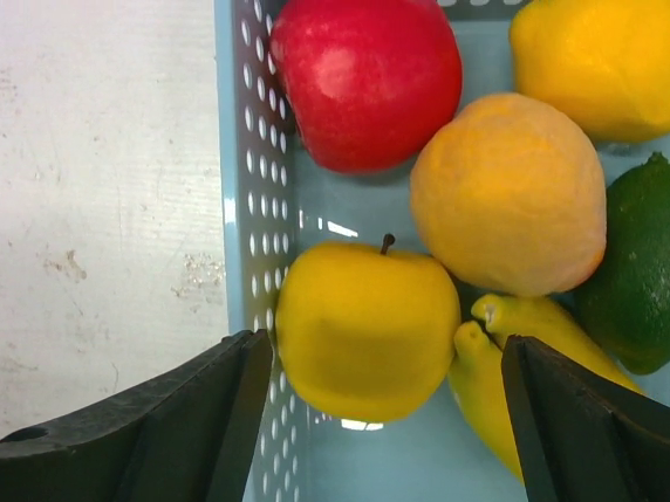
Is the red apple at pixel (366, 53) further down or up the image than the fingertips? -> Up.
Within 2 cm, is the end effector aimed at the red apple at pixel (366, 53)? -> No.
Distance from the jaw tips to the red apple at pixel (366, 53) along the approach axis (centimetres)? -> 8.9 cm.
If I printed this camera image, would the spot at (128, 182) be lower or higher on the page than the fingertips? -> Higher.
